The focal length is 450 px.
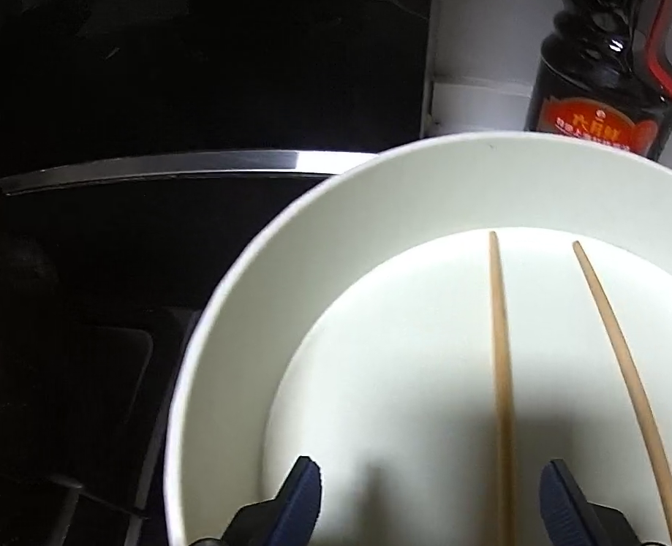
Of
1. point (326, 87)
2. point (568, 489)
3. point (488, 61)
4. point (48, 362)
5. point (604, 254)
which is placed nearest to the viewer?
point (568, 489)

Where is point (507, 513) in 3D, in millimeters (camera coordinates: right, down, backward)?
(61, 88, -139)

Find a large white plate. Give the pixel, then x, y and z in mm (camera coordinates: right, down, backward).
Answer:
(227, 390), at (-38, 38, -147)

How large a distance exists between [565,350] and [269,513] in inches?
6.05

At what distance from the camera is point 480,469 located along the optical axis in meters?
0.15

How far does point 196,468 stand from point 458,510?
95 millimetres

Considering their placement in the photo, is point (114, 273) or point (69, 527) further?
point (114, 273)

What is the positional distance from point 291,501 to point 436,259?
0.15m

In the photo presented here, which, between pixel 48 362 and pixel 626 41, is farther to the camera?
pixel 626 41

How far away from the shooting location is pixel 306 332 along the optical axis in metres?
0.20

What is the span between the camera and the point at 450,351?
187mm

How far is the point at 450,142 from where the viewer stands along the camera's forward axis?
0.639ft

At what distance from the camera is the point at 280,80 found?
0.935 ft

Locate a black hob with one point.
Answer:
[145,259]

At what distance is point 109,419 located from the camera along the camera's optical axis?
0.677 feet

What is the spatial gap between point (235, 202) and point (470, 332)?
19.3cm

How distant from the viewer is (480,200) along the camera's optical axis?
0.22 meters

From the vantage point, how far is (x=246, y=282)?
0.511 feet

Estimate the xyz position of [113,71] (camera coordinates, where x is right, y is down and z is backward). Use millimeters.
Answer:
(-179, -161, -296)
